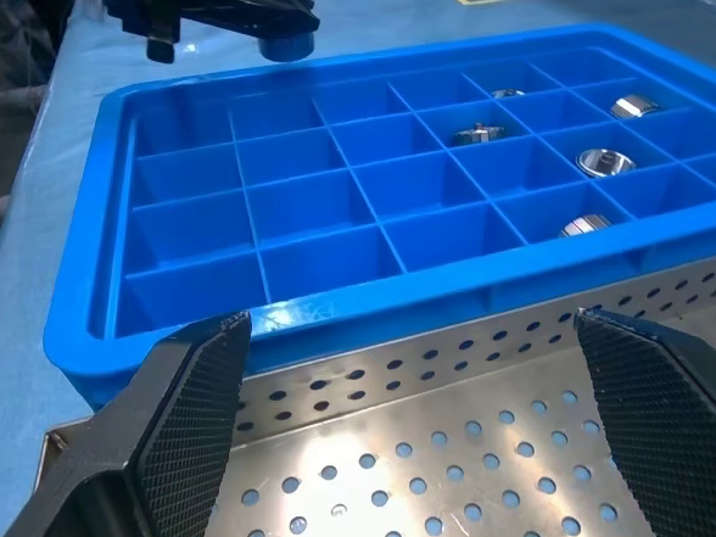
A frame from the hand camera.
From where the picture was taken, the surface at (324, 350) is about 6.8 in away.
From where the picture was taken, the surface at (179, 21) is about 9.0 in away.
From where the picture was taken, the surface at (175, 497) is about 2.6 in away.
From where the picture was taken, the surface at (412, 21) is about 22.9 in away.
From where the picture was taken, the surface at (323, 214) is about 10.3 in away.
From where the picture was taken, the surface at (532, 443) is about 7.5 in away.
